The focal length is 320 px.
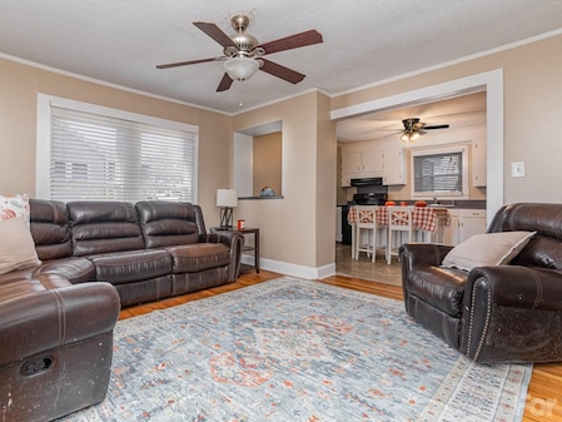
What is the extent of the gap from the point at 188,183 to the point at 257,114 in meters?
1.50

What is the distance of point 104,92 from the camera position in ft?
11.9

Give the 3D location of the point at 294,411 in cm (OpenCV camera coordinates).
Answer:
(5, 92, 152)

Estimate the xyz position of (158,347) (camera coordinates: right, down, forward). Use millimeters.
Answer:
(-825, 904, 2047)

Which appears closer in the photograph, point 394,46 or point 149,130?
point 394,46

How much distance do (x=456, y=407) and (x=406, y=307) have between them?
1200 millimetres

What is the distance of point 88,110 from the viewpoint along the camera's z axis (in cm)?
348

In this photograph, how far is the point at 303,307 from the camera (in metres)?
2.98

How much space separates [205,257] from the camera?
3424 mm

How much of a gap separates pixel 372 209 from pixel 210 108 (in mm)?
3213

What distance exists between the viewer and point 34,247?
2464 mm

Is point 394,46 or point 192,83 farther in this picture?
point 192,83

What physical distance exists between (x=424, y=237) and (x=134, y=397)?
5.44 m

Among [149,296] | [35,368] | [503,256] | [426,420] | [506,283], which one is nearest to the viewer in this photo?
[35,368]

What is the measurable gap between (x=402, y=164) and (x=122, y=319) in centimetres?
621

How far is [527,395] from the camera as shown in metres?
1.80

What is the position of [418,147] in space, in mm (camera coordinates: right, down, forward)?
(2806, -1351, 6947)

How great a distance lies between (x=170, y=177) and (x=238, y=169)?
4.05ft

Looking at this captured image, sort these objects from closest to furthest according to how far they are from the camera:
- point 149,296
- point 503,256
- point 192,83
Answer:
point 503,256 < point 149,296 < point 192,83

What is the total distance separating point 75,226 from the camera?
10.0ft

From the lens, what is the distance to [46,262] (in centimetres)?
253

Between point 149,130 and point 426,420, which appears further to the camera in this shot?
point 149,130

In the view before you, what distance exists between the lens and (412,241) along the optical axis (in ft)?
18.9
